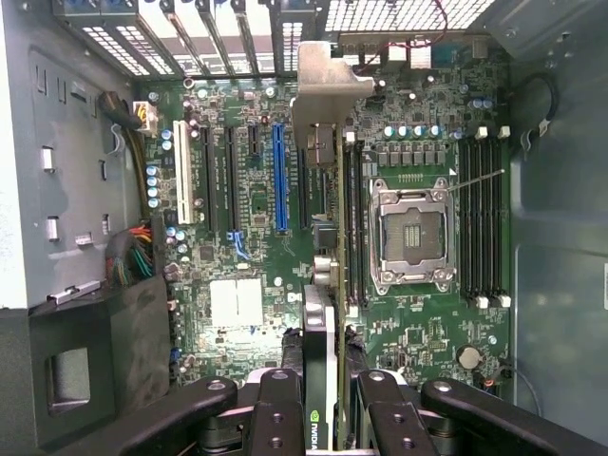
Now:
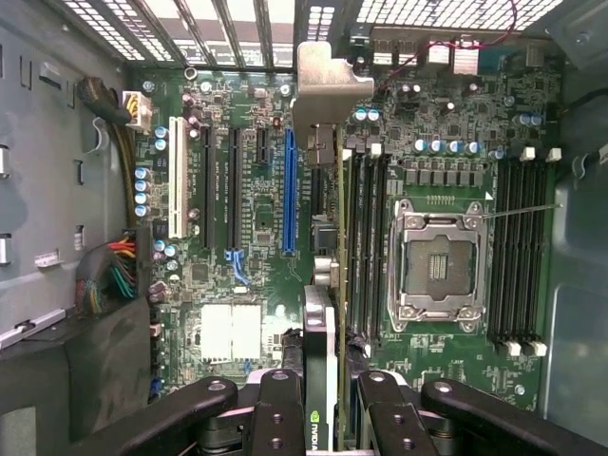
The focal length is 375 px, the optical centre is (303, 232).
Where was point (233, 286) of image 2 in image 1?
[236, 263]
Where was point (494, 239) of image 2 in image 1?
[460, 209]
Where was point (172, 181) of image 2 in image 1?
[178, 176]
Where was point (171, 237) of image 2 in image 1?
[180, 223]
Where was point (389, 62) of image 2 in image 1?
[357, 62]
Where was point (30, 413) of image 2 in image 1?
[84, 353]
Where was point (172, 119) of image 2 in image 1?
[175, 123]
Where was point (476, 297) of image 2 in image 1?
[447, 260]
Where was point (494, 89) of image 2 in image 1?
[450, 79]
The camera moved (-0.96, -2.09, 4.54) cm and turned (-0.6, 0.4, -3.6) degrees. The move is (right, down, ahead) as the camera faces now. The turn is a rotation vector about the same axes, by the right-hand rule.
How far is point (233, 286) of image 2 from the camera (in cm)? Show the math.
In image 1: (236, 263)
Lens distortion: small
Corrected for the turn = (236, 263) rotated by (0.6, -0.4, 3.6) degrees = (232, 255)
Disparity in y = 255 - 286 = -31 px
Pixels from centre = 255 - 232 = 23 px
Depth = (focal length * move down - pixels from centre * move ahead) / disparity = (375 * (-2.09) - 23 * 4.54) / (-31) = (-783.75 - 104.42) / (-31) = -888.17 / (-31) = 28.7 cm
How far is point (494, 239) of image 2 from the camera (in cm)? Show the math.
In image 1: (460, 209)
Lens distortion: small
Corrected for the turn = (460, 209) rotated by (0.6, -0.4, 3.6) degrees = (458, 215)
Disparity in x = 458 - 494 = -36 px
Pixels from centre = 458 - 303 = 155 px
Depth = (focal length * move right - pixels from centre * move ahead) / disparity = (375 * (-0.96) - 155 * 4.54) / (-36) = (-360 - 703.7) / (-36) = -1063.7 / (-36) = 29.5 cm
